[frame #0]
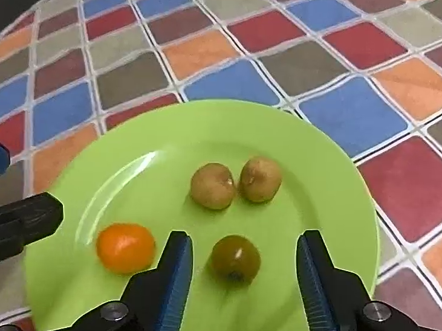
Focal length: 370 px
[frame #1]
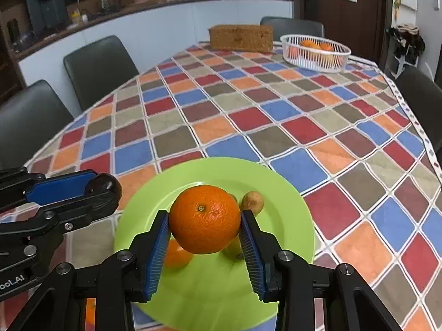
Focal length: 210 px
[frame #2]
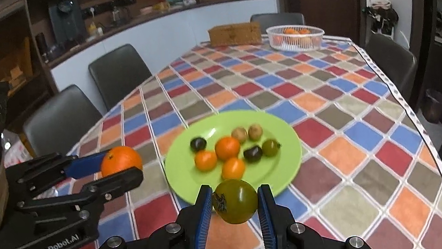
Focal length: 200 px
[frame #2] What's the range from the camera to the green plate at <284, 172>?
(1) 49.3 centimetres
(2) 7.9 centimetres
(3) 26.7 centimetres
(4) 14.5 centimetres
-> 3
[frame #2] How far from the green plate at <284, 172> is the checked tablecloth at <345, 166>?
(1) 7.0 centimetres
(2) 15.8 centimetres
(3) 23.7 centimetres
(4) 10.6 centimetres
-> 4
